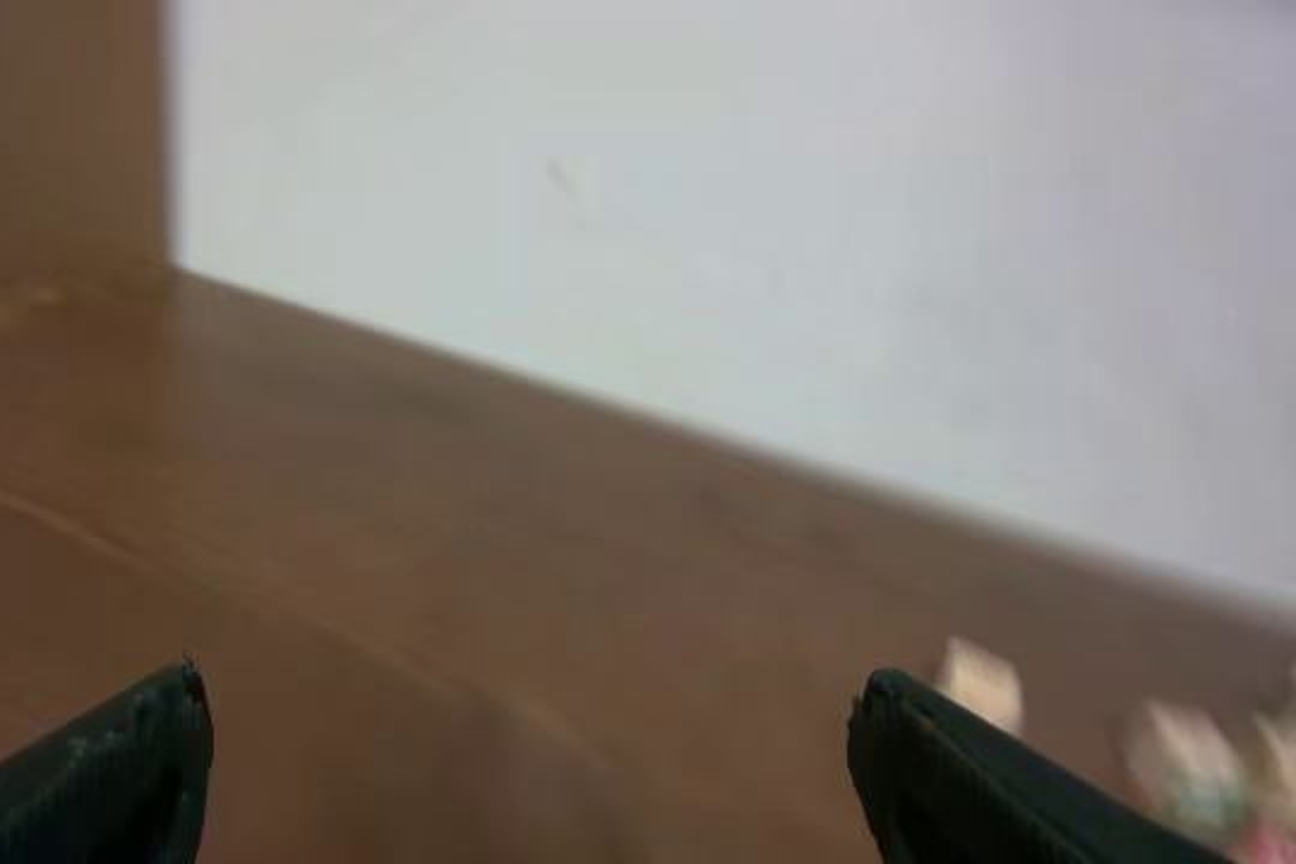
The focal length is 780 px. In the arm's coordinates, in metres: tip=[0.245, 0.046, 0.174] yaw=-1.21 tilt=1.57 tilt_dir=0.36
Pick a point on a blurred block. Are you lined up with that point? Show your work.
Blurred block: pixel (982, 685)
Going straight down, the gripper lands: below the image
Gap right in the image ≈ 0.244 m
Gap up in the image ≈ 0.200 m
Image right, in the arm's axes = (cos(yaw), sin(yaw)) = (cos(-1.21), sin(-1.21)) = (0.353, -0.936)
Image up, in the arm's axes = (-sin(yaw), cos(yaw)) = (0.936, 0.353)
Move = gap right * image right + gap up * image up = 0.244 * (0.353, -0.936) + 0.200 * (0.936, 0.353) = (0.273, -0.158) m
New position = tip + move = (0.245, 0.046) + (0.273, -0.158) = (0.518, -0.112) m
Length of the move = sqrt(0.273^2 + (-0.158)^2) = 0.315 m
Lined up (within 0.02 m)? 0.315 >= 0.02, so no
